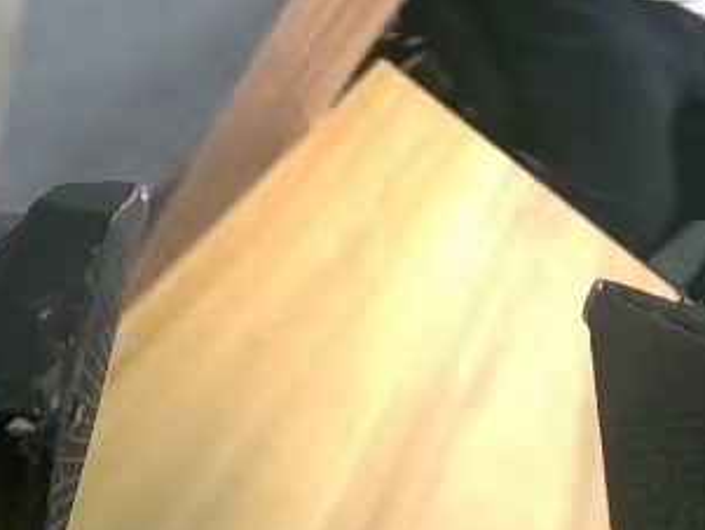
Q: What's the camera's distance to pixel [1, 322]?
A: Around 6.6 cm.
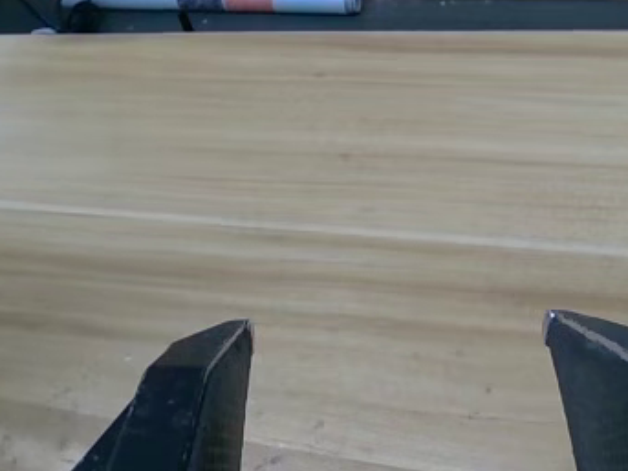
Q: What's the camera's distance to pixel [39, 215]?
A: Around 32.2 cm.
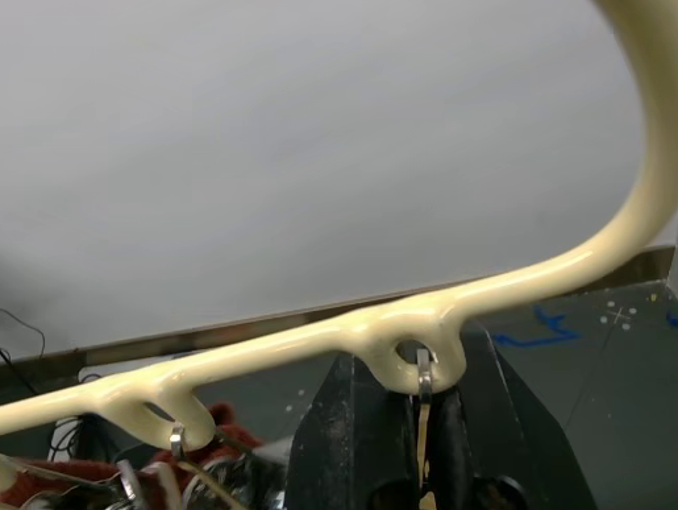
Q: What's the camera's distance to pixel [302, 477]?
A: Around 6.3 cm.
